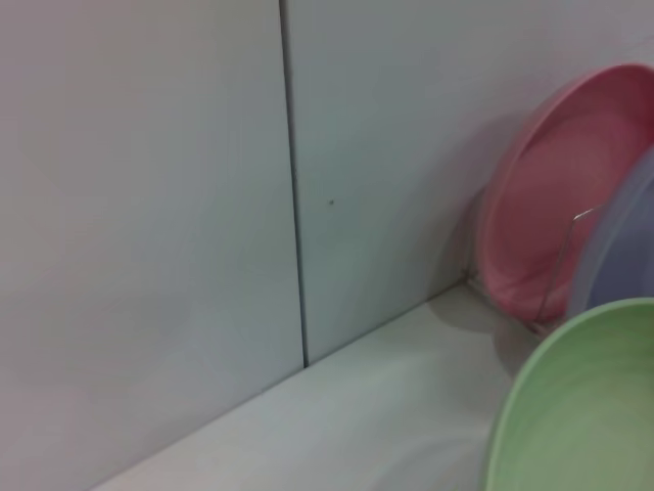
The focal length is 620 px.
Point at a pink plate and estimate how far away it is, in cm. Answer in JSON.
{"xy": [552, 215], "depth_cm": 48.9}
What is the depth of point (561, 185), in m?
0.477
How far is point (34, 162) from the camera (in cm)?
28.5
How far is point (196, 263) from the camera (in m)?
0.369
